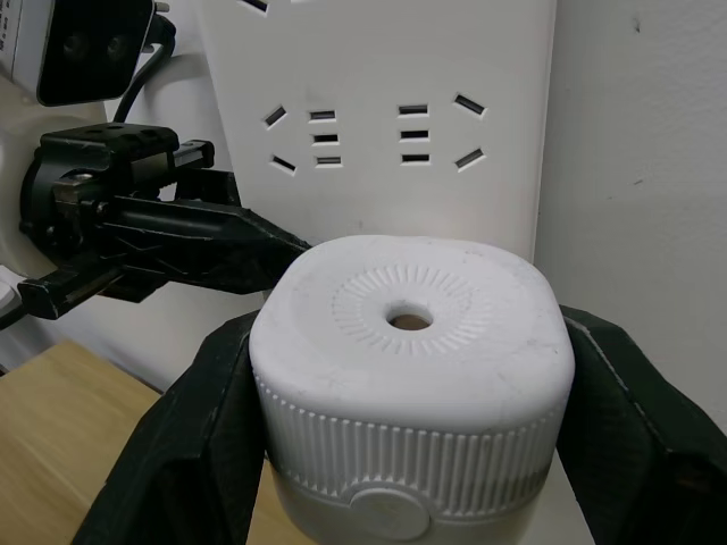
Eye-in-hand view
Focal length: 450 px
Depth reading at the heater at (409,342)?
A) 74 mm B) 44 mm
A
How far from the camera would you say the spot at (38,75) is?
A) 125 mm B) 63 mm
A
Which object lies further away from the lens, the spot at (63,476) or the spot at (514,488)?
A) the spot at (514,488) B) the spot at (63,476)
B
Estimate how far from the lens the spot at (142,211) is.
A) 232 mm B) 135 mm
B
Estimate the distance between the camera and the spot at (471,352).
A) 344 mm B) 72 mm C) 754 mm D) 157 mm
B
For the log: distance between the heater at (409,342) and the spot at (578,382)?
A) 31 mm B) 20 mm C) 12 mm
A
